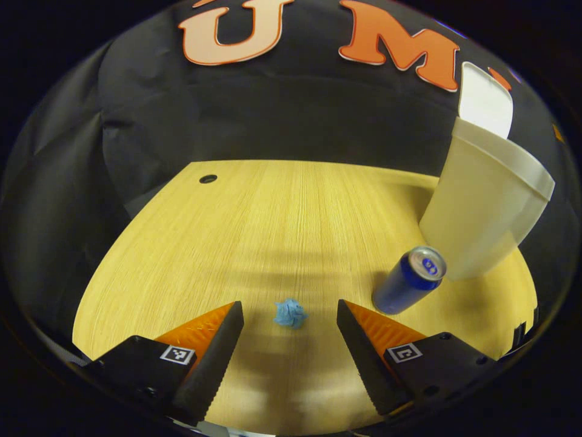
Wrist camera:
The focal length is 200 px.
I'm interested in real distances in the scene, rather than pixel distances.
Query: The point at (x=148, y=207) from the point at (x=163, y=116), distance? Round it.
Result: approx. 34cm
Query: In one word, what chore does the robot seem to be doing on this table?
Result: Cleaning
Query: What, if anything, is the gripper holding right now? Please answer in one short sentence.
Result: The gripper isn't holding anything.
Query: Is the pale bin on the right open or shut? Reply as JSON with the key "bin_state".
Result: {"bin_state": "open"}
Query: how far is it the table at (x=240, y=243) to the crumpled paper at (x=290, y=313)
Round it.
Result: approx. 15cm
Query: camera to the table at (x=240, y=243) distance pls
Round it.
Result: approx. 30cm
